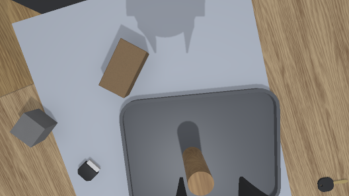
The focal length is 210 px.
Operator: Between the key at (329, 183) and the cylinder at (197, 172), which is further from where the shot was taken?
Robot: key
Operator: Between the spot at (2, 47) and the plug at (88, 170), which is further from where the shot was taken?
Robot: spot at (2, 47)
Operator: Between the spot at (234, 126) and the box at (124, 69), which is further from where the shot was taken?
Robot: spot at (234, 126)
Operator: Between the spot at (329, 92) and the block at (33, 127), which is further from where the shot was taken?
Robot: spot at (329, 92)
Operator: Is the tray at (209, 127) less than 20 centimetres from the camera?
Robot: no
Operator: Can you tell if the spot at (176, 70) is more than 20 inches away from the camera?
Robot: no
